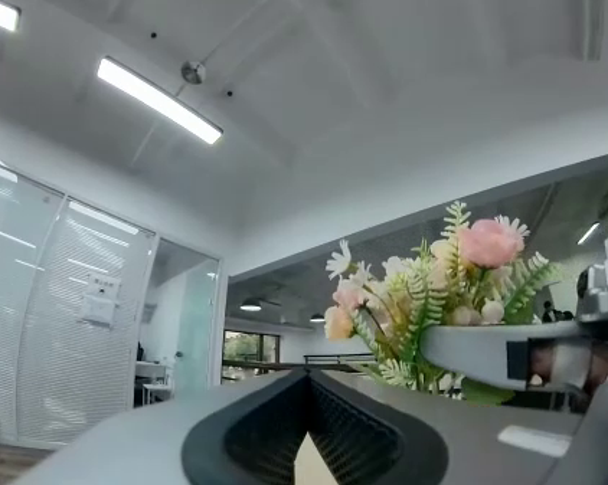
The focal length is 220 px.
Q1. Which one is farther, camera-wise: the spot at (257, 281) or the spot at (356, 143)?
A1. the spot at (257, 281)

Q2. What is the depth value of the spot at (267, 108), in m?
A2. approx. 2.5 m

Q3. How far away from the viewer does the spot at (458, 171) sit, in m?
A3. approx. 1.6 m

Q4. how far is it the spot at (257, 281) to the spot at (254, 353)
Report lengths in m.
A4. approx. 2.8 m

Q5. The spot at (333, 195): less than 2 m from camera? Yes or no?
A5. no

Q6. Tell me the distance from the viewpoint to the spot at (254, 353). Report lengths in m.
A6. approx. 6.7 m

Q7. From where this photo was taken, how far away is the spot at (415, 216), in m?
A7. approx. 1.8 m

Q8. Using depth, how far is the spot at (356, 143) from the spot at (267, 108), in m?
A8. approx. 1.2 m

